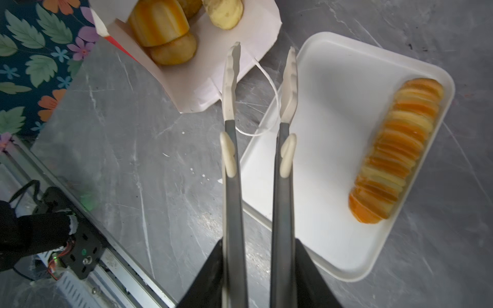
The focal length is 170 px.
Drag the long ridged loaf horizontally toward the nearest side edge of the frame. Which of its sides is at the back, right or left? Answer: left
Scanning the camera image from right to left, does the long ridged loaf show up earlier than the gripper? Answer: yes
